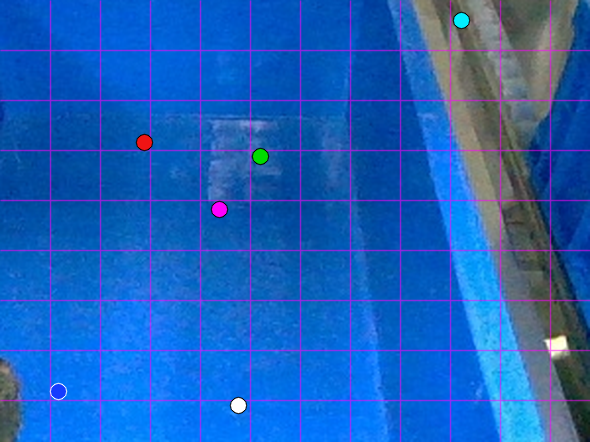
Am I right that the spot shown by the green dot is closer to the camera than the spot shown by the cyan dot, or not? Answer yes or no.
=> Yes.
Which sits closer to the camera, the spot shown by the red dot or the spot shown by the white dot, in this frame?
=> The spot shown by the white dot.
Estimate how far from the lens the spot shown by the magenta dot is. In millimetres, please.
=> 639 mm.
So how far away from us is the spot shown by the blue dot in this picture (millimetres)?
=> 490 mm.
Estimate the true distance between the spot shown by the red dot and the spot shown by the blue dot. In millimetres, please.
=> 281 mm.
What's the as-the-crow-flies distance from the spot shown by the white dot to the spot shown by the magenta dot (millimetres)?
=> 194 mm.
